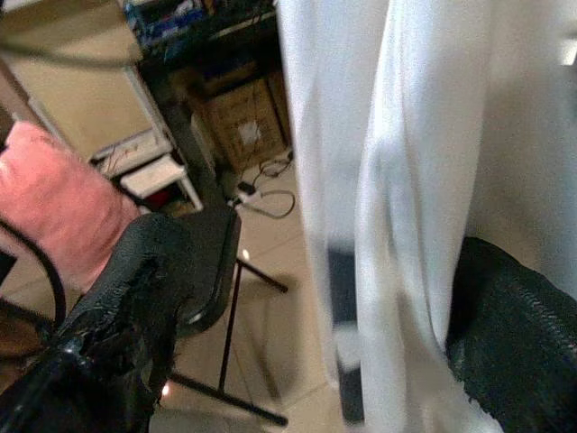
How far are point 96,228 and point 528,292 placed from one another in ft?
2.798

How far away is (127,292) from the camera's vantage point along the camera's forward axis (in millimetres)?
65

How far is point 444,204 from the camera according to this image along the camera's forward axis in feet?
0.220

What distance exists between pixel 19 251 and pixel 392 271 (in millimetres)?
848

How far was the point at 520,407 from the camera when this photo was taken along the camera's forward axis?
62 millimetres

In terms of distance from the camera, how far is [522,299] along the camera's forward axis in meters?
0.064

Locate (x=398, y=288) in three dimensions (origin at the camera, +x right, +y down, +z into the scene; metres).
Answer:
(0.022, 0.015, 0.072)

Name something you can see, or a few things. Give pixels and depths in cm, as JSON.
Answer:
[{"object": "white fabric", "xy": [405, 181], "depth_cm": 6.6}]

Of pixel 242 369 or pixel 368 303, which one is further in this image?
pixel 242 369

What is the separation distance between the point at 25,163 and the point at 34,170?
0.86 inches

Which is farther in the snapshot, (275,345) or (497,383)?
(275,345)

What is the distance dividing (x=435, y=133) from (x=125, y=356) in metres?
0.066

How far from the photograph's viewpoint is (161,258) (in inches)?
2.79

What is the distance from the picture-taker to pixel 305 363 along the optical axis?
910 mm

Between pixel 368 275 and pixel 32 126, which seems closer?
pixel 368 275

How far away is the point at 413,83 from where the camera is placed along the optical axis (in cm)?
6.0

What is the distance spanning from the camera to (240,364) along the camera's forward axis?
37.69 inches

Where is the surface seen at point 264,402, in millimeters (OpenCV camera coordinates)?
(-57, 462, 869)
